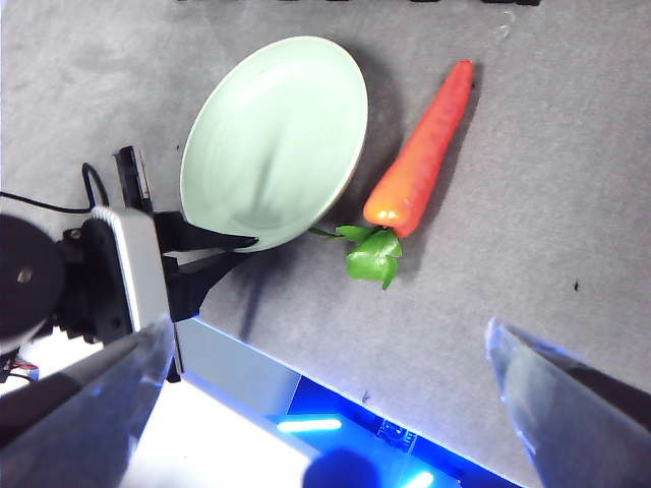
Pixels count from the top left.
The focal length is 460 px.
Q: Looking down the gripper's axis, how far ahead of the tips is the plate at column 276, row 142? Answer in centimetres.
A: roughly 31.6 cm
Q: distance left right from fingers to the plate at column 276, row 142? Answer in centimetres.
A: 5.3 cm to the left
